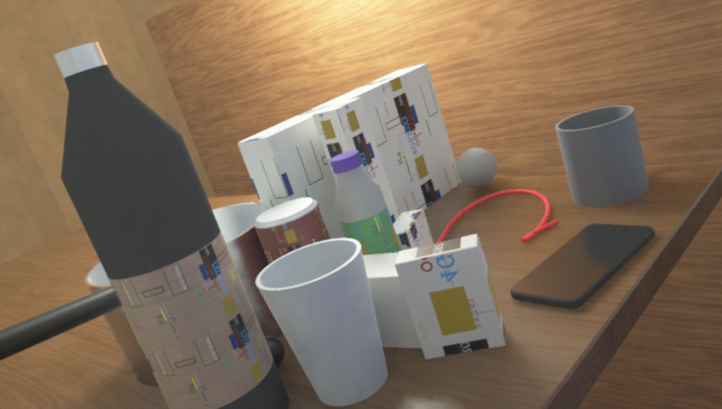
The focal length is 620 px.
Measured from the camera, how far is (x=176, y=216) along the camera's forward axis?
1.408 feet

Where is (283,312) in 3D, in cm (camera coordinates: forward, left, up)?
(45.5, 5.7, -7.9)

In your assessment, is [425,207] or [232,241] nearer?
[232,241]

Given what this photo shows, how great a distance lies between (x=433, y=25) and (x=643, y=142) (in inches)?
16.92

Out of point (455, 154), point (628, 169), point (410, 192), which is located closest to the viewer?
point (628, 169)

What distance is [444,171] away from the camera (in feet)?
2.98

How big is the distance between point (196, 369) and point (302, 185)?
0.30 m

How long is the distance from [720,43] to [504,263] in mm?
516

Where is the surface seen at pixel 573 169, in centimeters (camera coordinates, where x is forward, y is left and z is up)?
(69.3, -23.7, 3.9)

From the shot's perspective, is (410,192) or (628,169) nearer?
(628,169)

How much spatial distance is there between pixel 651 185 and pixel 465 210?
0.22 meters

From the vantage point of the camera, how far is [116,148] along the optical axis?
41.0cm

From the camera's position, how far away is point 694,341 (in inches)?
42.52

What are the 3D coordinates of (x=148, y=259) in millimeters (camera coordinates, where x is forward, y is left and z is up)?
(425, 145, -38)

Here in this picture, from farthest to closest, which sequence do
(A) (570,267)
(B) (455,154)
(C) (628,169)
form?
1. (B) (455,154)
2. (C) (628,169)
3. (A) (570,267)

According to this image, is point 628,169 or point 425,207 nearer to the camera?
point 628,169

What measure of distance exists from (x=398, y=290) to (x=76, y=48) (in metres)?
0.30

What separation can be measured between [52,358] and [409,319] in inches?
20.42

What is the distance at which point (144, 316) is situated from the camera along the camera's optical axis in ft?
1.44

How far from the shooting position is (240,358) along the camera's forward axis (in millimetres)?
462

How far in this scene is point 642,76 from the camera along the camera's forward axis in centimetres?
95.4

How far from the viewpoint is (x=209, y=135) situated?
1.83 meters

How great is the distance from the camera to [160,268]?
1.402ft
